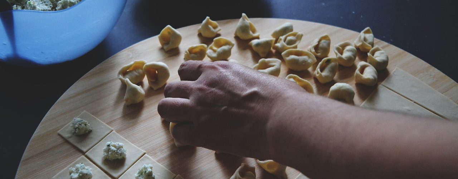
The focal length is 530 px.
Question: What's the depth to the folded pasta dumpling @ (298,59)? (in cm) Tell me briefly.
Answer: 55.2 centimetres.

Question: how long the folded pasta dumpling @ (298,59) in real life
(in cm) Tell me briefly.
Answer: I'd say 3.7 centimetres.

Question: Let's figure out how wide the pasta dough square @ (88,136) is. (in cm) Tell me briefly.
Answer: The pasta dough square @ (88,136): about 4.7 centimetres.

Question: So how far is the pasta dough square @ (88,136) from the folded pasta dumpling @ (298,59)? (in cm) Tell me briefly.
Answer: Estimated: 22.6 centimetres.

